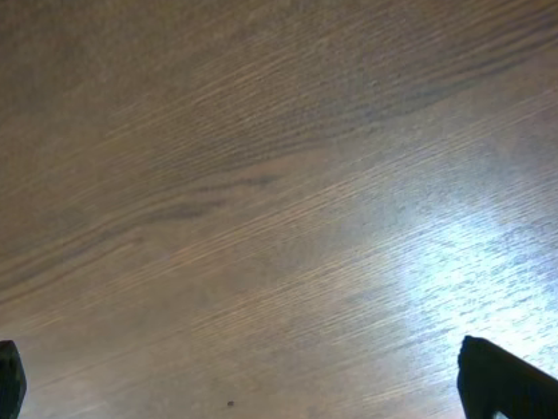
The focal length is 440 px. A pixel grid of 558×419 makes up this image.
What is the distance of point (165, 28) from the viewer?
25.5 cm

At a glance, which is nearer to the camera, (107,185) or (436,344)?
(107,185)

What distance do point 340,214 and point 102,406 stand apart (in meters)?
0.23

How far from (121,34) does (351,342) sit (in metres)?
0.26

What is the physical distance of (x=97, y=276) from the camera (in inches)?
11.58

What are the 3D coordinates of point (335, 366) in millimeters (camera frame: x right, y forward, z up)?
(40, 326, -115)

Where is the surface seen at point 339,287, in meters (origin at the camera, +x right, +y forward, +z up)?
(0.041, 0.309, -0.054)

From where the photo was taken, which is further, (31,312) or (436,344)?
(436,344)

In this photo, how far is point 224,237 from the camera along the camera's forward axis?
0.962 feet

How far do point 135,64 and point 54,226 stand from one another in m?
0.12

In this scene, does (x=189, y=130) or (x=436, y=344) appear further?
(x=436, y=344)

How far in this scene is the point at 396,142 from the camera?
284mm

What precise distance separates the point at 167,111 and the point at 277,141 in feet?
0.24

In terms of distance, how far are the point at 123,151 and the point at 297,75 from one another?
0.396ft

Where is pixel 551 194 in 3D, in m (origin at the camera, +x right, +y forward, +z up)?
(0.176, 0.301, 0.010)

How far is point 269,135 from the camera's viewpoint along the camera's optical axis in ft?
0.91

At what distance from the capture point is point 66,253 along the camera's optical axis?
28.8cm

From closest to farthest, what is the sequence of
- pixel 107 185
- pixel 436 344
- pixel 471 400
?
pixel 471 400 → pixel 107 185 → pixel 436 344

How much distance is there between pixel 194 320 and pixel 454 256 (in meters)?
0.18

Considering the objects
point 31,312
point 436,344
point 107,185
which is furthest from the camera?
point 436,344

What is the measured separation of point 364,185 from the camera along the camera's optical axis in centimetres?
29.0

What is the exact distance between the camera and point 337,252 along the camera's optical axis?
0.30 meters

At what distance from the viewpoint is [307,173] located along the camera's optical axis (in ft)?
0.94
